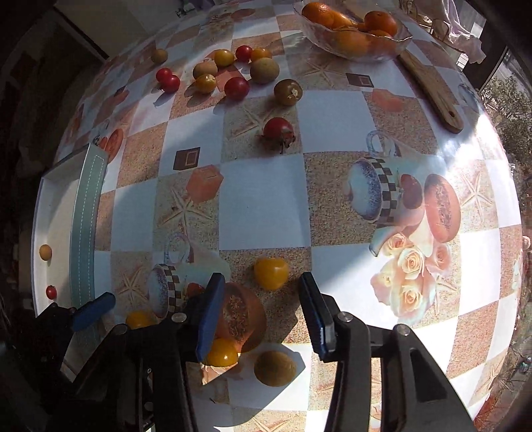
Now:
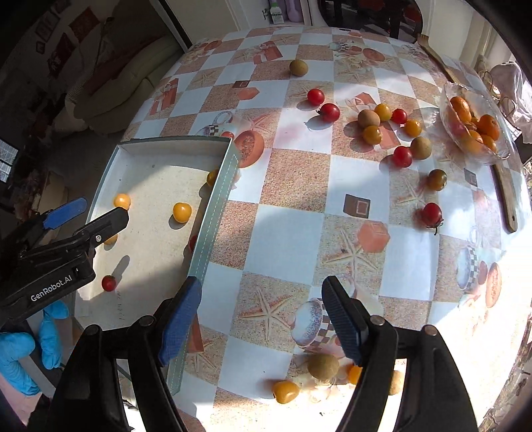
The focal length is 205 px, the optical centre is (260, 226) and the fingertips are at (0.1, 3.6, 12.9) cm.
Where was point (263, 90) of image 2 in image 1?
[132, 89]
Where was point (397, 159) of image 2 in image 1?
[228, 94]
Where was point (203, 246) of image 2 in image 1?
[80, 240]
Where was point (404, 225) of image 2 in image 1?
[242, 158]
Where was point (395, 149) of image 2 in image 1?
[226, 85]
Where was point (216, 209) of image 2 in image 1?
[86, 205]
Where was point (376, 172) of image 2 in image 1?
[210, 117]
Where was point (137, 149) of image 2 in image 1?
[55, 175]
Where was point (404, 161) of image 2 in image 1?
[235, 91]
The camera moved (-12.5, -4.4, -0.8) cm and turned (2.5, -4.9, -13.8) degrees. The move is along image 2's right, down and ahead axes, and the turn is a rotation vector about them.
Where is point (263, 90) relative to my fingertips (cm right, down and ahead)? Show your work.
In image 1: (132, 89)
Lens distortion: too large to triangulate
Depth ≈ 24.3 cm
Right of the camera ≈ 0.3 cm
Down from the camera ≈ -19.3 cm
From the fingertips = (right, down, depth) - fingertips = (0.3, -19.3, 24.3) - (0.1, 3.6, 12.9) = (0.2, -22.9, 11.4) cm
Would the fingertips close on that exact spot? no
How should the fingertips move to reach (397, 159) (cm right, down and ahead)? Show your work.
In image 1: (228, 94)
Lens distortion: too large to triangulate
Depth ≈ 16.4 cm
Right of the camera ≈ 13.7 cm
Down from the camera ≈ -6.7 cm
From the fingertips = (right, down, depth) - fingertips = (13.7, -6.7, 16.4) - (0.1, 3.6, 12.9) = (13.6, -10.3, 3.5) cm
Would the fingertips close on that exact spot? no
